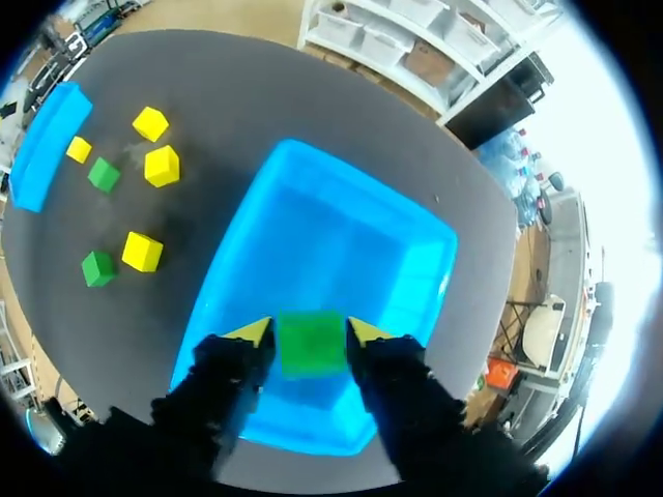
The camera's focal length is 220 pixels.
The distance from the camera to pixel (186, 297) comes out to 184 millimetres.
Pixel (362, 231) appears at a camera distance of 216 millimetres.
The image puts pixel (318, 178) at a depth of 171 millimetres.
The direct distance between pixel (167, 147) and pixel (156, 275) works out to 132 millimetres.
